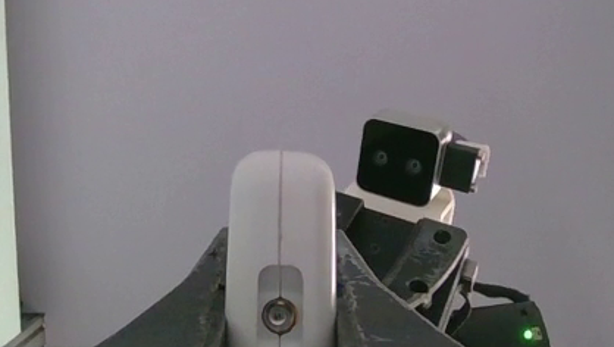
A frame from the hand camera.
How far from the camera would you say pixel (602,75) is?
85.7cm
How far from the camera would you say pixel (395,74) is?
84.9cm
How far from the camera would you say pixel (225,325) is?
9.3cm
